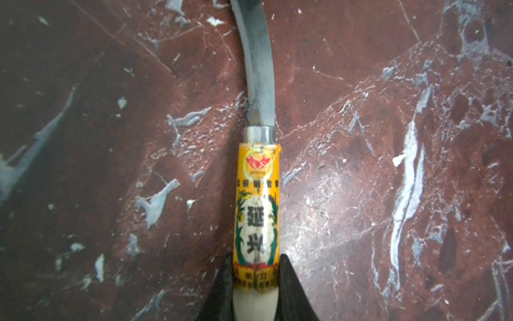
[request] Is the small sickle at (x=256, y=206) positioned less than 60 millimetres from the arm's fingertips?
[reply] Yep.
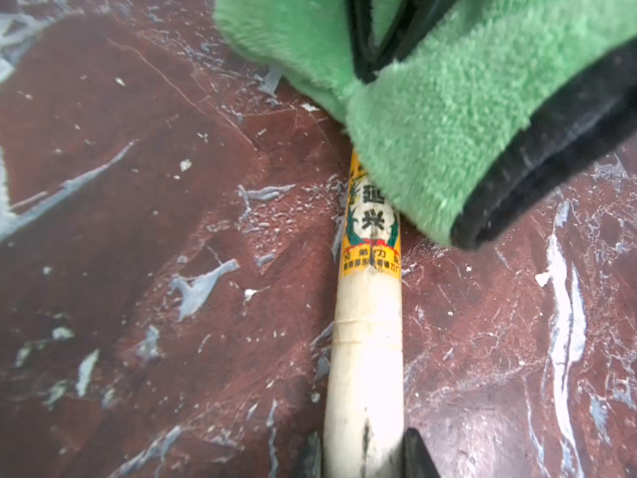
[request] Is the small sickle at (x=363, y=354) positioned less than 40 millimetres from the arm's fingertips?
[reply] Yep.
